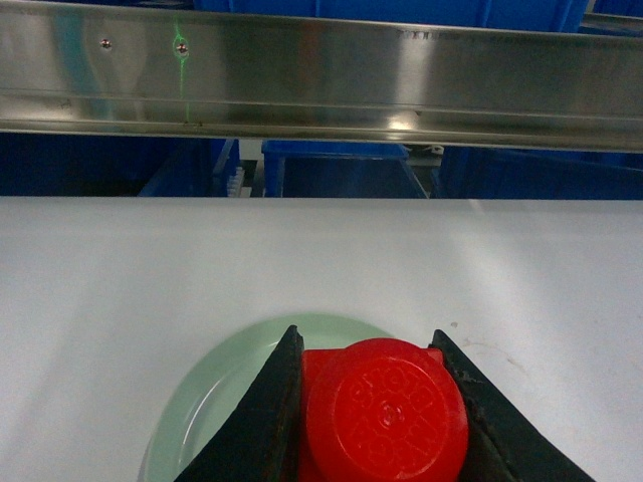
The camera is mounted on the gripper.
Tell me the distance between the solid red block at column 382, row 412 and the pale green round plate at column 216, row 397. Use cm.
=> About 22.1 cm.
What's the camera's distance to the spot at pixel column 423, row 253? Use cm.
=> About 38.7 cm.
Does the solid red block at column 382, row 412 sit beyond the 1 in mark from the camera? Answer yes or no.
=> Yes.
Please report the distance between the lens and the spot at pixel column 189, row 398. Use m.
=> About 0.253 m.
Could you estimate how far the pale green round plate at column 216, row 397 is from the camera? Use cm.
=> About 26.2 cm.
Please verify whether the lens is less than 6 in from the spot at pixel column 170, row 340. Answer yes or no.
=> No.
